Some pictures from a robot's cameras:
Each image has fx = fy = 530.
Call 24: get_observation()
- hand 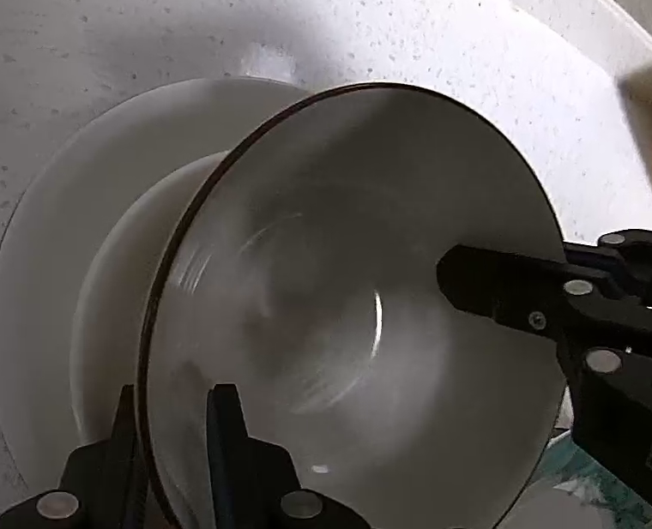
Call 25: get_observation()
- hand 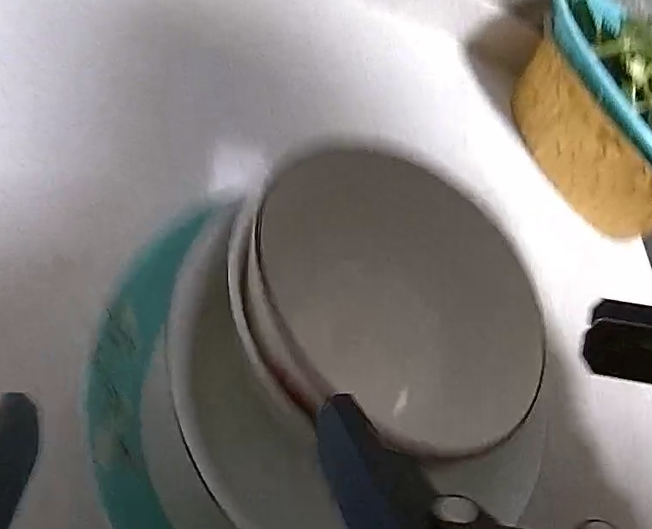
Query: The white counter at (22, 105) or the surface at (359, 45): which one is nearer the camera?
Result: white counter at (22, 105)
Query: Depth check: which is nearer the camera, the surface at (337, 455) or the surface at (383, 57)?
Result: surface at (337, 455)
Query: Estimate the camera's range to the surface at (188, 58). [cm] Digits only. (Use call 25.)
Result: 35.5
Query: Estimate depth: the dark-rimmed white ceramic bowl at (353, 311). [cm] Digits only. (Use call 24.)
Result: 16.5
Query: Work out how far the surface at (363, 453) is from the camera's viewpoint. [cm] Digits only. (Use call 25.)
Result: 9.8
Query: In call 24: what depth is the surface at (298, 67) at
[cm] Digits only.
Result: 23.7
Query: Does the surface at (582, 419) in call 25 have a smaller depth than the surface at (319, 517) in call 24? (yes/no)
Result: no
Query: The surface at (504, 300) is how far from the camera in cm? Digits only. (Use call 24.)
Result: 15.1
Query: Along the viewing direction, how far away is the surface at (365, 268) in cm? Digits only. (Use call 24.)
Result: 16.4
